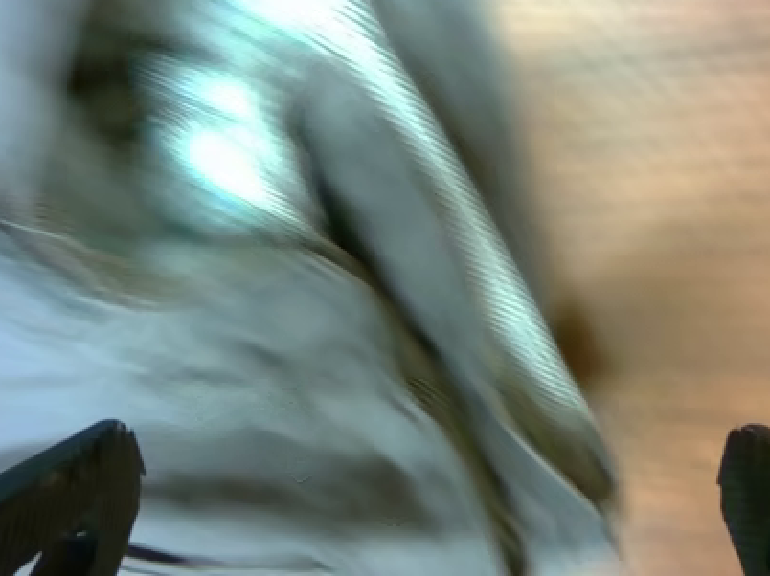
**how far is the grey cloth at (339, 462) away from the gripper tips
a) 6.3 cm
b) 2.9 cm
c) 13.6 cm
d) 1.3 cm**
c

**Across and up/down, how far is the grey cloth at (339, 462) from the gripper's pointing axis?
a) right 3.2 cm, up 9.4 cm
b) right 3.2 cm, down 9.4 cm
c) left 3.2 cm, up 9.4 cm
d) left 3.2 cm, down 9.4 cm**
d

